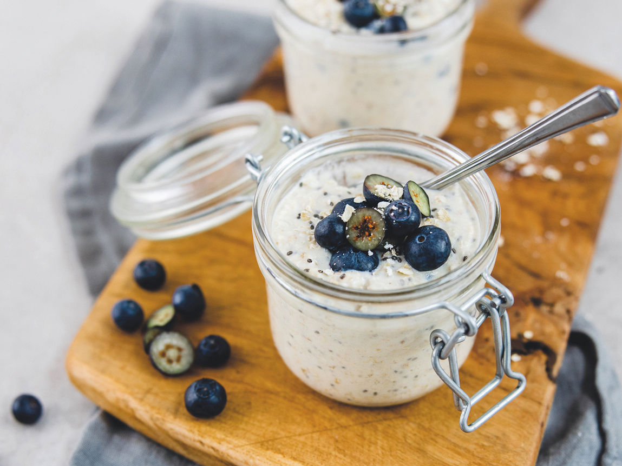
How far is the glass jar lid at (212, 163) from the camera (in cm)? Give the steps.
Endpoints: (112, 213), (293, 123)
Actual span ≈ 8.1 cm
Apparent span = sqrt((293 - 112)^2 + (213 - 123)^2) = 202 px
Focal length ≈ 1080 px
Distance = focal length * actual span / apparent span = 1080 * 8.1 / 202 = 43.3 cm
